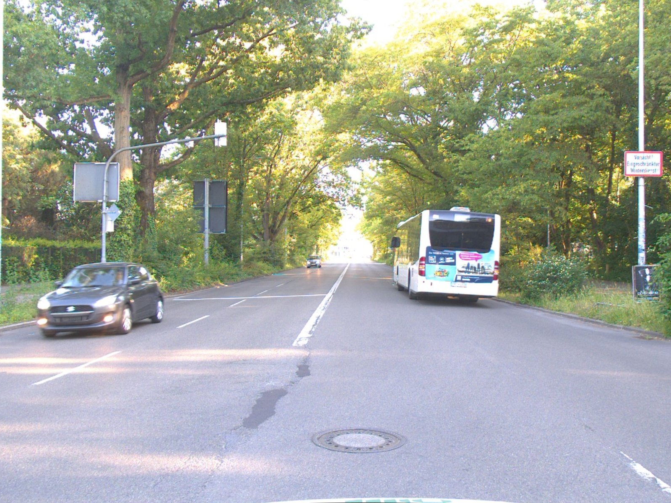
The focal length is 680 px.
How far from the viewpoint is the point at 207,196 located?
40.2 meters

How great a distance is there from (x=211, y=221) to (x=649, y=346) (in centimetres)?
3177

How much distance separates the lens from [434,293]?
20781mm

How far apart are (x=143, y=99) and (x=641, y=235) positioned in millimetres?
27152

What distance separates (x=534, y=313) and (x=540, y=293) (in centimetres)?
266

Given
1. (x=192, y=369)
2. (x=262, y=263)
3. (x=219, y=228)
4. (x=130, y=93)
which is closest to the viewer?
(x=192, y=369)

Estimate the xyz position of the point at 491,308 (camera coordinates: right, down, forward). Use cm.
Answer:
(483, 168, 2081)

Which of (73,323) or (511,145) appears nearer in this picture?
(73,323)

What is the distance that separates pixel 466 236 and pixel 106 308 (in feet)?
35.0

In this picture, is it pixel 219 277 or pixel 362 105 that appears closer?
pixel 219 277

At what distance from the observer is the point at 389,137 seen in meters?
40.0

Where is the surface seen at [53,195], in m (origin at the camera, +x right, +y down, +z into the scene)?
(-20.21, -3.79, 49.33)

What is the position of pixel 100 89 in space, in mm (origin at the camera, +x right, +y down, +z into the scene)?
(-8896, -5868, 26023)

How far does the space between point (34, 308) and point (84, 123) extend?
13335 mm

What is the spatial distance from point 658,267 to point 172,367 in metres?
9.83

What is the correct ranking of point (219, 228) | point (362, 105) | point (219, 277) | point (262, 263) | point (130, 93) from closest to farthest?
1. point (130, 93)
2. point (219, 277)
3. point (219, 228)
4. point (362, 105)
5. point (262, 263)

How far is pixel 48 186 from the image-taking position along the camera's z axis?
49972 millimetres

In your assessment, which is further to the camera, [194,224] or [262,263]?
[262,263]

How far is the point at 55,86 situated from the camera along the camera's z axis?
66.3 ft

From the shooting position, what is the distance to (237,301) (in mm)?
23935

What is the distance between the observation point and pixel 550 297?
69.2ft

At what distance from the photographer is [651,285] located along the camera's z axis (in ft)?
46.3

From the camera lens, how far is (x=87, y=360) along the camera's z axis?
10.7 meters
